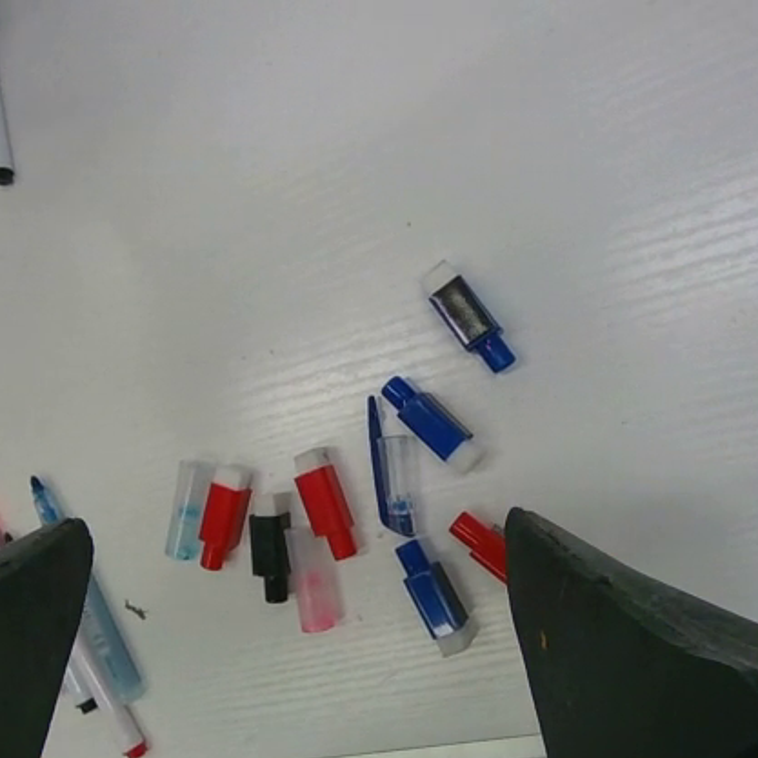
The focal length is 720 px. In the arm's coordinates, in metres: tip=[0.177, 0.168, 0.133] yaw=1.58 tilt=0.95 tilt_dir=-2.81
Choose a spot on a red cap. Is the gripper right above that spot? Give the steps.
Red cap: at (480, 537)
Where the gripper would land: (434, 496)
Offset right in the picture ~ 0.017 m
Offset up in the picture ~ -0.013 m
Picture right, in the arm's axes = (cos(yaw), sin(yaw)) = (cos(1.58), sin(1.58)) = (-0.009, 1.000)
Picture up, in the arm's axes = (-sin(yaw), cos(yaw)) = (-1.000, -0.009)
Move = offset right * picture right + offset up * picture up = 0.017 * (-0.009, 1.000) + (-0.013) * (-1.000, -0.009) = (0.013, 0.017) m
Goal = tip + move = (0.177, 0.168) + (0.013, 0.017) = (0.190, 0.185) m
Length of the move = sqrt(0.013**2 + 0.017**2) = 0.021 m
Lined up (within 0.02 m)? 0.021 >= 0.02, so no
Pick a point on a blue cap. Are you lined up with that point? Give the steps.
Blue cap: at (495, 353)
Where the gripper would land: (434, 496)
Offset right in the picture ~ 0.023 m
Offset up in the picture ~ 0.047 m
Picture right, in the arm's axes = (cos(yaw), sin(yaw)) = (cos(1.58), sin(1.58)) = (-0.009, 1.000)
Picture up, in the arm's axes = (-sin(yaw), cos(yaw)) = (-1.000, -0.009)
Move = offset right * picture right + offset up * picture up = 0.023 * (-0.009, 1.000) + 0.047 * (-1.000, -0.009) = (-0.047, 0.023) m
Goal = tip + move = (0.177, 0.168) + (-0.047, 0.023) = (0.130, 0.191) m
Length of the move = sqrt((-0.047)**2 + 0.023**2) = 0.052 m
Lined up (within 0.02 m)? 0.052 >= 0.02, so no
